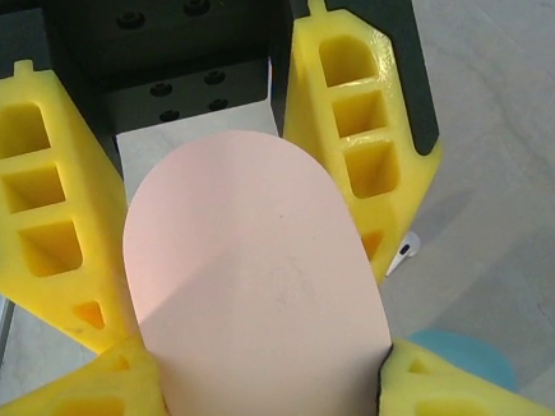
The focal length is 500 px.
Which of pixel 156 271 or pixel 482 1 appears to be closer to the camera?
pixel 156 271

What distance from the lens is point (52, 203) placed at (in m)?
0.103

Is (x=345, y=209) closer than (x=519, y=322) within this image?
Yes

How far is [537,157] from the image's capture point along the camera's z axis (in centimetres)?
34.6

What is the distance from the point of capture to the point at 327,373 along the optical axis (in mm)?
81

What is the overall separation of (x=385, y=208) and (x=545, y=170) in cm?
28.8

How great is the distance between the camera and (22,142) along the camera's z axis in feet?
0.327

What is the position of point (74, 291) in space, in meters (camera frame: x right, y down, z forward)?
(-0.039, 0.016, 0.095)

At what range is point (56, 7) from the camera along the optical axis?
10.7 cm

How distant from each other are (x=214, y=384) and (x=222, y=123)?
328 mm

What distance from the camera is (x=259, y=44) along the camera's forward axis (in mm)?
138

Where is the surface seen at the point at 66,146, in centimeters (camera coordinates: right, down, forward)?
(-4.1, -1.2, 9.5)

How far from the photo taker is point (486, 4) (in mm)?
425

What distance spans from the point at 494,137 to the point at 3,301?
359 mm

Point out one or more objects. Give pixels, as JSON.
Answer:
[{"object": "light blue case", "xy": [461, 356]}, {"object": "white earbud", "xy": [407, 250]}]

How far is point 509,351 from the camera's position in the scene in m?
0.288

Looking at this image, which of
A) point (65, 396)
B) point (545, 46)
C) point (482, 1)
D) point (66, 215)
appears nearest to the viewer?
point (65, 396)

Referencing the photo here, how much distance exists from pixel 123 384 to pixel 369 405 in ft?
0.118
